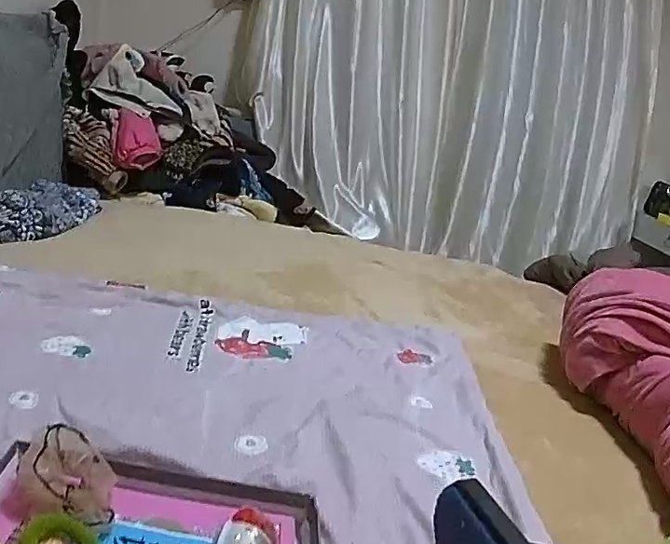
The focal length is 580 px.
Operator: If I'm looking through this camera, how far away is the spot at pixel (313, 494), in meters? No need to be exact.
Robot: 0.55
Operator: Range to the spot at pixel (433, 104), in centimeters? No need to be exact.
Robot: 261
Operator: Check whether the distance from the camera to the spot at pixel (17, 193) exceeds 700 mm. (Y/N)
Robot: Y
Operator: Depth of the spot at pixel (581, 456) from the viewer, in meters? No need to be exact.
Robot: 0.75
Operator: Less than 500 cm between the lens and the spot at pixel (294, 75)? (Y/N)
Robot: Y
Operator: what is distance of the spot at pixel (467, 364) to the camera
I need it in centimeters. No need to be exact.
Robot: 96
